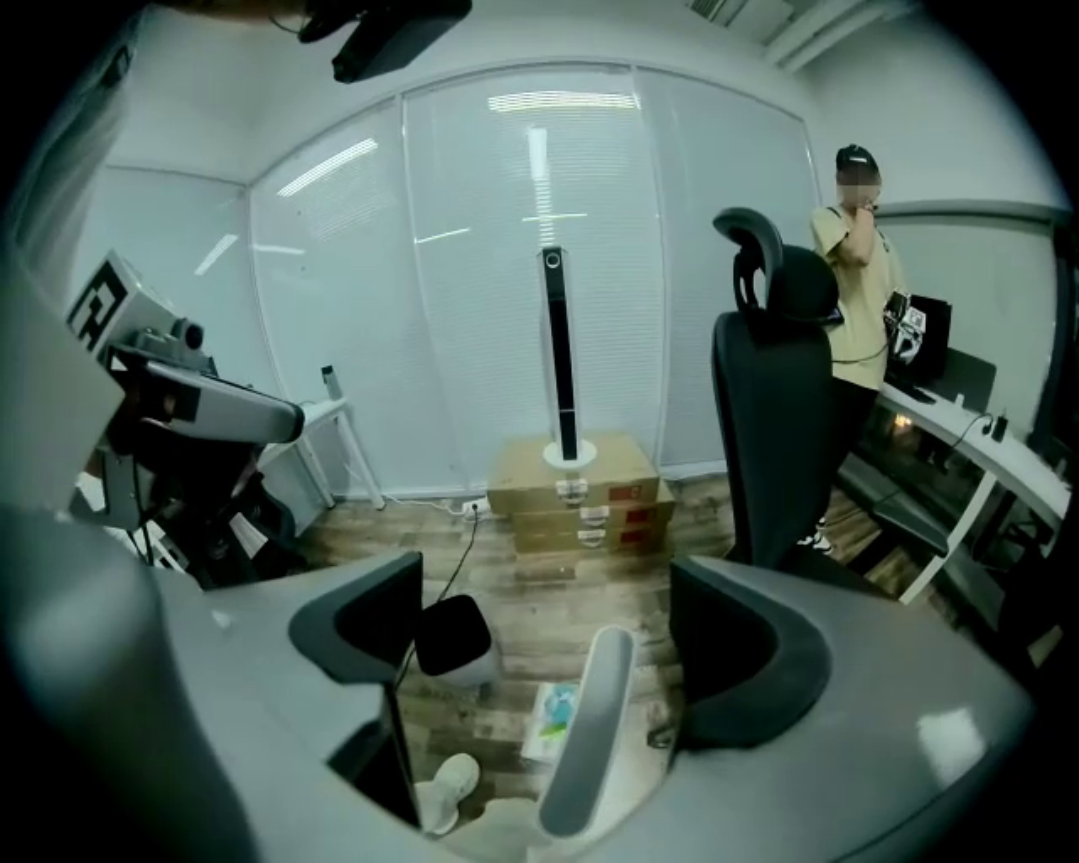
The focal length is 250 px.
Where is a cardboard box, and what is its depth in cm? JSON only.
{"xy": [526, 484], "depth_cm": 99.7}
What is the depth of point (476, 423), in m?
1.354
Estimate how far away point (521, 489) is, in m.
0.982
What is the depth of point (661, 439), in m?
1.363
